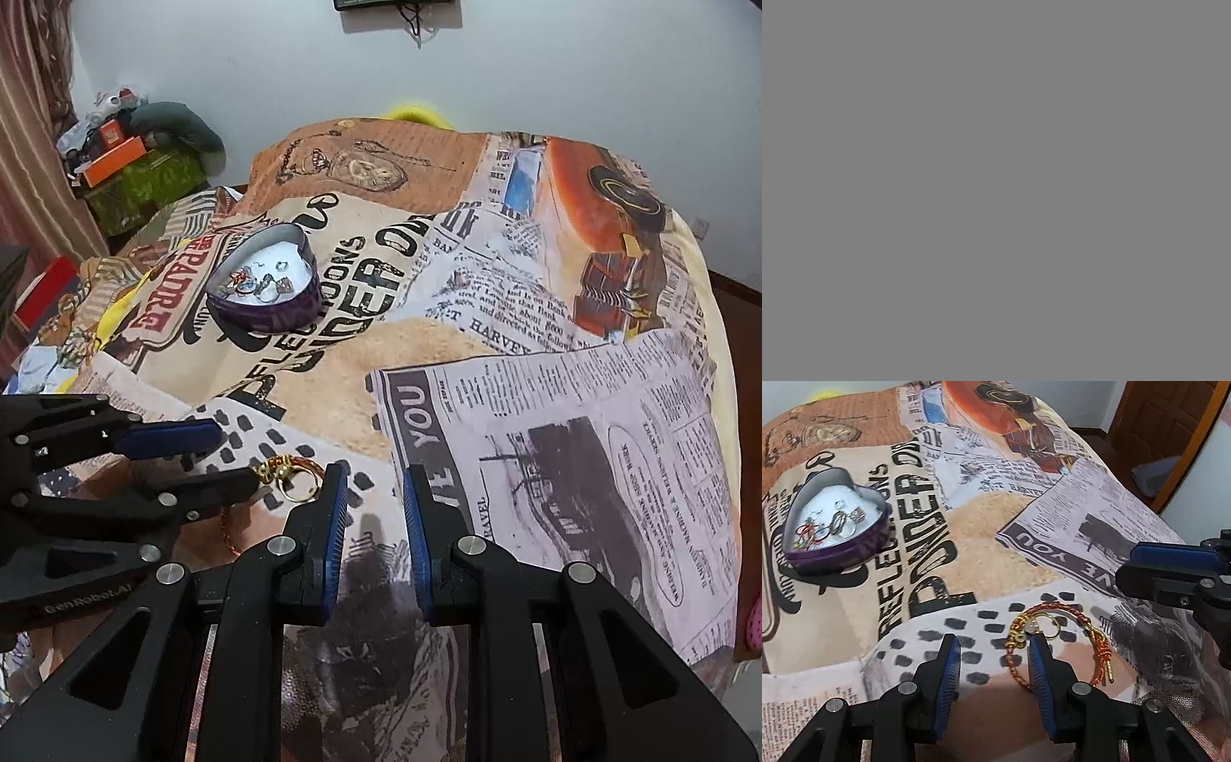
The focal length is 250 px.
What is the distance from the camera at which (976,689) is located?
0.371 ft

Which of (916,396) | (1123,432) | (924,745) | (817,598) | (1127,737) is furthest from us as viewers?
(1123,432)

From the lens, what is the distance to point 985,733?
96mm

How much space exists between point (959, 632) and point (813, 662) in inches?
4.25

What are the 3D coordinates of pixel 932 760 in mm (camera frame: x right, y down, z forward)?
(-28, 82, 83)

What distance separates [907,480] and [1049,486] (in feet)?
0.556

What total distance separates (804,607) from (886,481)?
0.509 ft

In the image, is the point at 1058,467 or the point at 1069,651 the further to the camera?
the point at 1058,467

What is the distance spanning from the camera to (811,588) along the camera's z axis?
166 mm

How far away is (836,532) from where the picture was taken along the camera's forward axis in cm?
17.6

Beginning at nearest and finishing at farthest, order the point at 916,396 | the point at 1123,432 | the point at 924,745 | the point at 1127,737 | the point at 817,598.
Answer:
the point at 1127,737
the point at 924,745
the point at 817,598
the point at 916,396
the point at 1123,432

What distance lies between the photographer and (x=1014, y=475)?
0.265 m

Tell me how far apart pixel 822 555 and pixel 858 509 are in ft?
0.169

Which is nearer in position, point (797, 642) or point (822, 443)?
point (797, 642)

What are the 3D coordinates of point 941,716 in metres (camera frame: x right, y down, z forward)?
(-0.018, 0.046, 0.069)

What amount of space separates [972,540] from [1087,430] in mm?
2164

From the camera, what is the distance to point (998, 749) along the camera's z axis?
91 millimetres

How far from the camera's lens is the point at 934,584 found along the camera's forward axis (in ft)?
0.494

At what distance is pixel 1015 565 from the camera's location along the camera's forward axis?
0.173m

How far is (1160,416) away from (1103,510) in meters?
1.796

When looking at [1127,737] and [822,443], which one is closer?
[1127,737]

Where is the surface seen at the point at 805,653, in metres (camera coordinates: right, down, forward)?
(-0.133, 0.056, 0.130)

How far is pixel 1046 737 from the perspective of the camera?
0.095 meters
